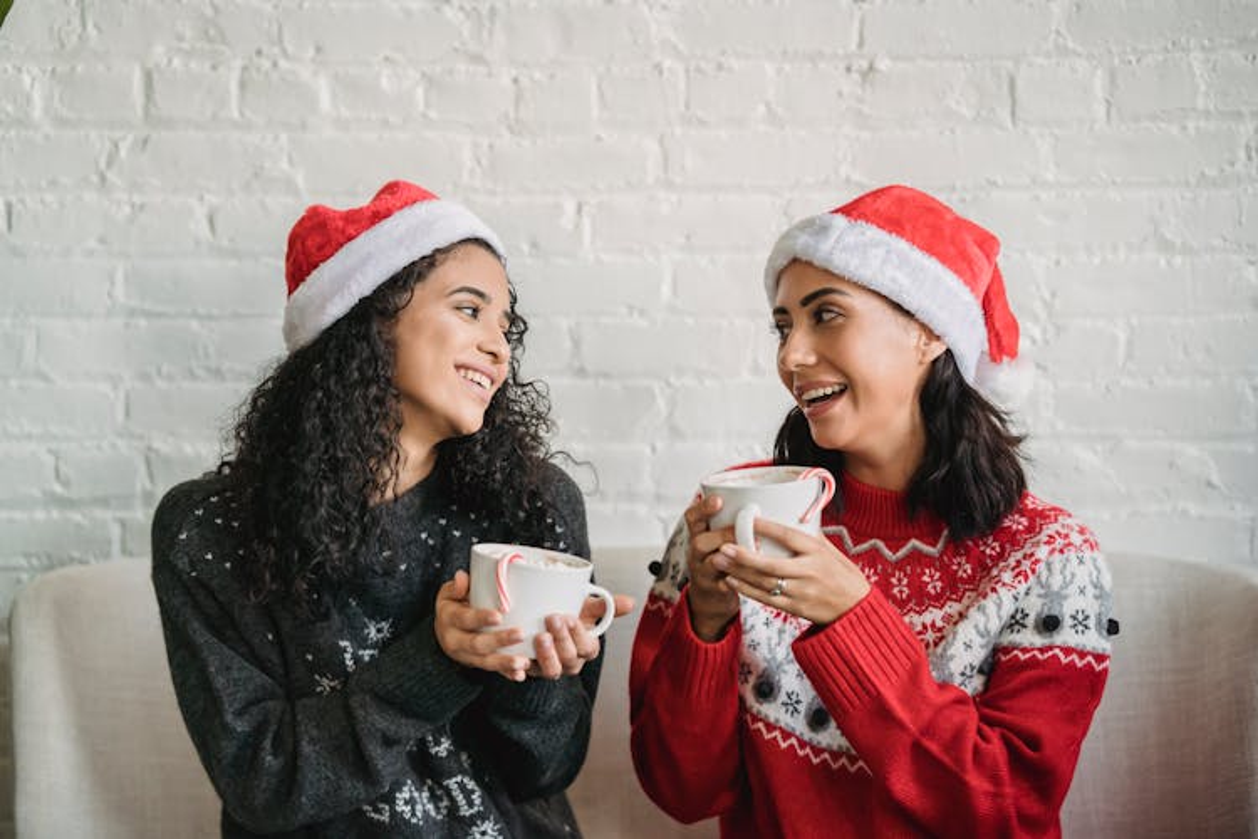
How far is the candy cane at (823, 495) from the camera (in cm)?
113.5
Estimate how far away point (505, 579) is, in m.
1.09
